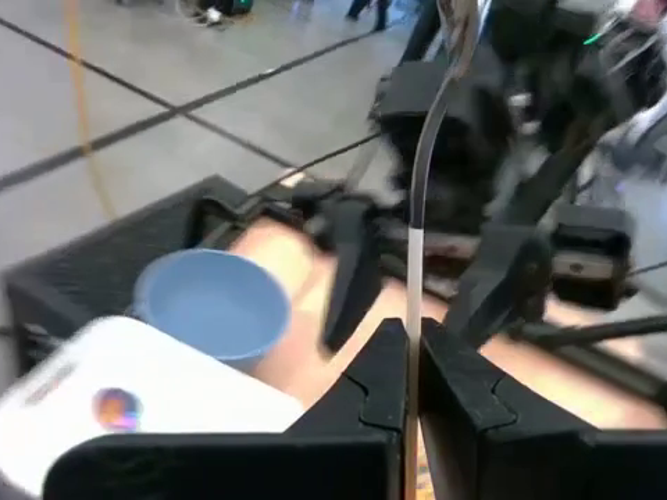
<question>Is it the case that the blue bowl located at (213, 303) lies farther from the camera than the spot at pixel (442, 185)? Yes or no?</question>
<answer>yes</answer>
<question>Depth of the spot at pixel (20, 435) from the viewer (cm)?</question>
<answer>around 33.5cm</answer>
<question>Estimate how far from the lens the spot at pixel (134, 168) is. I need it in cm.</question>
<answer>around 210.1cm</answer>
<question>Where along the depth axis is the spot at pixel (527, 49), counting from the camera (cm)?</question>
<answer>around 23.1cm</answer>
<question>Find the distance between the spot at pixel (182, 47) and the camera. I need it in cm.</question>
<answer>around 336.4cm</answer>
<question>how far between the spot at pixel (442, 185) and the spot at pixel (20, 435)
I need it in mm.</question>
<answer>around 343mm</answer>
